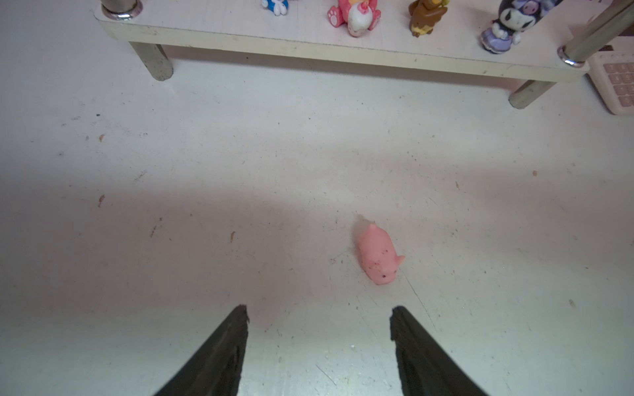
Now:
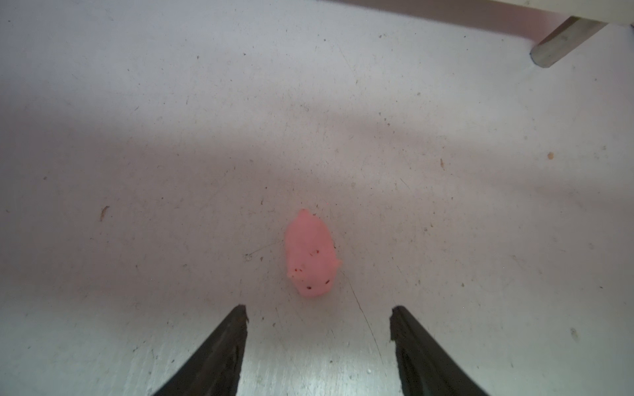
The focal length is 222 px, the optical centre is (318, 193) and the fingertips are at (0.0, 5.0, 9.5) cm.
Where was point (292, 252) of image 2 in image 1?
[370, 252]
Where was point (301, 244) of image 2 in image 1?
[375, 246]
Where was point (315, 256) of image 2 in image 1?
[385, 254]
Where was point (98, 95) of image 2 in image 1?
[217, 155]
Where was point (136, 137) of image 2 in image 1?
[246, 182]
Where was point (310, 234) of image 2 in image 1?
[380, 238]
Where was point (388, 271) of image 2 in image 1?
[430, 265]
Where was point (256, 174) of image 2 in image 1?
[329, 201]
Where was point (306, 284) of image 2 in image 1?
[382, 274]
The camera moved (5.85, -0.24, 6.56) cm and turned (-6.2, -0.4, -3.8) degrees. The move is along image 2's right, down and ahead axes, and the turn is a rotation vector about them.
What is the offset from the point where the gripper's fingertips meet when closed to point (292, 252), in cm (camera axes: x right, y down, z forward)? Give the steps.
In image 1: (370, 252)
Lens distortion: small
With the camera's turn undone = (370, 252) rotated by (6.2, 0.4, 3.8) degrees = (367, 230)
Parallax in x = 367 − 292 = 75 px
Pixels from centre = 367 − 318 = 49 px
Depth = (focal length × move right − pixels from centre × move ahead) / parallax = (222 × 5.85 − 49 × 6.56) / 75 = (1298.7 − 321.44) / 75 = 977.26 / 75 = 13.0 cm
Right of the camera ≈ -1.5 cm
Down from the camera ≈ 3.3 cm
From the fingertips = (right, down, depth) − fingertips = (-1.5, 3.3, 13.0) − (0.0, 5.0, 9.5) = (-1.5, -1.7, 3.5) cm
Is that point where the fingertips would close? no
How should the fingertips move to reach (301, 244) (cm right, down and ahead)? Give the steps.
In image 1: (375, 246)
Lens distortion: small
With the camera's turn undone = (375, 246) rotated by (6.2, 0.4, 3.8) degrees = (373, 225)
Parallax in x = 373 − 301 = 72 px
Pixels from centre = 373 − 318 = 55 px
Depth = (focal length × move right − pixels from centre × move ahead) / parallax = (222 × 5.85 − 55 × 6.56) / 72 = (1298.7 − 360.8) / 72 = 937.9 / 72 = 13.0 cm
Right of the camera ≈ -1.0 cm
Down from the camera ≈ 2.8 cm
From the fingertips = (right, down, depth) − fingertips = (-1.0, 2.8, 13.0) − (0.0, 5.0, 9.5) = (-1.0, -2.2, 3.5) cm
Is that point where the fingertips would close? no
